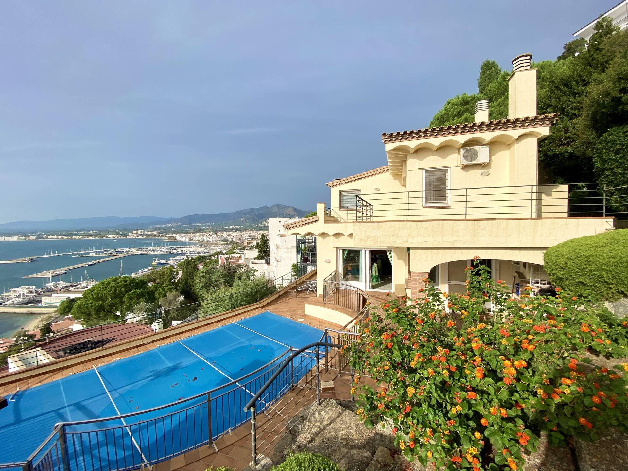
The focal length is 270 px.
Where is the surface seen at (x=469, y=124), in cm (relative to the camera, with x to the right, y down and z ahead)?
(510, -364, 887)

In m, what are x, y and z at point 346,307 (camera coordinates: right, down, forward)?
(1.37, 3.02, 11.27)

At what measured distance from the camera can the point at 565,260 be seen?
20.2 ft

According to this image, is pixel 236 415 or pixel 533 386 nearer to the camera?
pixel 533 386

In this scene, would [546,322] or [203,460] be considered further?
[203,460]

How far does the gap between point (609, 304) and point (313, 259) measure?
1185 inches

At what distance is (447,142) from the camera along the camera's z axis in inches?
357

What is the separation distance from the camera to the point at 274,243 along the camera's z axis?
44.3 m

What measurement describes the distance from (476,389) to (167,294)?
169ft

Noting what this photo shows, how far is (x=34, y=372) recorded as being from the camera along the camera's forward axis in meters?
7.99

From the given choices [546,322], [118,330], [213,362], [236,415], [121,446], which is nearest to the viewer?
[546,322]

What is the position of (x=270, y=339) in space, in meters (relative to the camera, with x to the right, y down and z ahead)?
(-1.66, 3.91, 10.19)

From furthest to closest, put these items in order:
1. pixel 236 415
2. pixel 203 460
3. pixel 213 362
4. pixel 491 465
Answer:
1. pixel 213 362
2. pixel 236 415
3. pixel 203 460
4. pixel 491 465

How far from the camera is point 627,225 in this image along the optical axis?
877cm

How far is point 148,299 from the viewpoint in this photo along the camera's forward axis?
4006 centimetres

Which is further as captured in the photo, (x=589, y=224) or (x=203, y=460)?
(x=589, y=224)

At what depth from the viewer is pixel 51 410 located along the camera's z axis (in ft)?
21.7

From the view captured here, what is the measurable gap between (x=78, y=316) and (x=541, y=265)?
46546mm

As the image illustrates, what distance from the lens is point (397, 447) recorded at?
11.6 ft

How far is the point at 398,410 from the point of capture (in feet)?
10.1

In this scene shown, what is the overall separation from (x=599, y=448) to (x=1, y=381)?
1270cm

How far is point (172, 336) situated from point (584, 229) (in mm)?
13925

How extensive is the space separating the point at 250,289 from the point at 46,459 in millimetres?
10687
